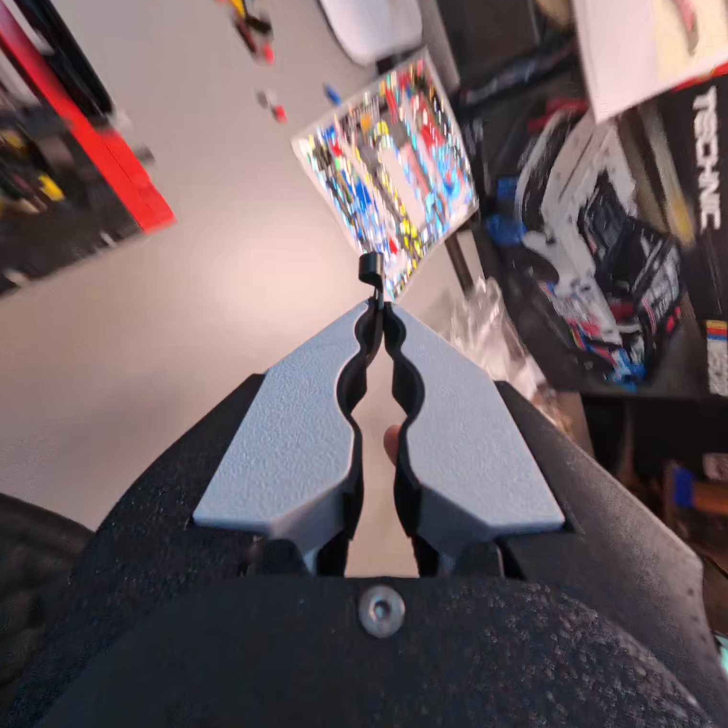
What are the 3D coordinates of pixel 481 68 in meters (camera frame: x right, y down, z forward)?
(0.665, -1.695, 2.066)

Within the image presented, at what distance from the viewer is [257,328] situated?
255 millimetres

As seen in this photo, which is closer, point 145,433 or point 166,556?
point 166,556

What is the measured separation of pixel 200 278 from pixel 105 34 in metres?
0.13

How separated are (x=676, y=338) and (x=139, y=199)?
1.659 feet

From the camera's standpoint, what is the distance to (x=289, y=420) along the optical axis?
85 mm

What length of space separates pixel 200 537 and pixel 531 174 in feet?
1.51

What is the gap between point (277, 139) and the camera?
0.27m

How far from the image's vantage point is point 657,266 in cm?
38.1

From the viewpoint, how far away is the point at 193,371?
8.87 inches

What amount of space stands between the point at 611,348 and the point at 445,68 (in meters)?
0.39

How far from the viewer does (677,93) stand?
30.2cm

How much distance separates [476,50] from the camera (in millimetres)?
2012

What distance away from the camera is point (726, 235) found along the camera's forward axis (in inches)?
13.28

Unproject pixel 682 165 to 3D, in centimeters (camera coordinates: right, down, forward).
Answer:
(28.9, -18.2, 32.6)

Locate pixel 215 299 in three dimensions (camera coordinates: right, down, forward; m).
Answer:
(-0.089, -0.040, 0.234)

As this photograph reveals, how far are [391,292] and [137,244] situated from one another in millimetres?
212

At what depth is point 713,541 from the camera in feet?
8.12

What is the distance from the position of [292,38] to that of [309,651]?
360 millimetres

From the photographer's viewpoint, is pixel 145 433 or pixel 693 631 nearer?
pixel 693 631

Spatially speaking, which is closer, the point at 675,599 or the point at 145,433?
the point at 675,599
